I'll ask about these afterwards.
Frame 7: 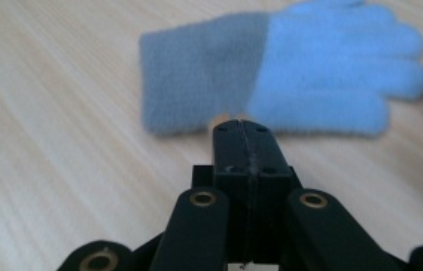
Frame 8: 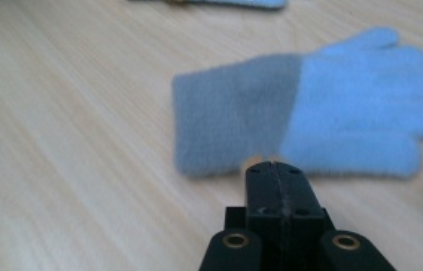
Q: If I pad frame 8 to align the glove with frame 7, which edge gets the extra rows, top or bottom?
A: bottom
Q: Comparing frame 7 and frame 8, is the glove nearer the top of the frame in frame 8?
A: no
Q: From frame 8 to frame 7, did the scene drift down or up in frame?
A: up
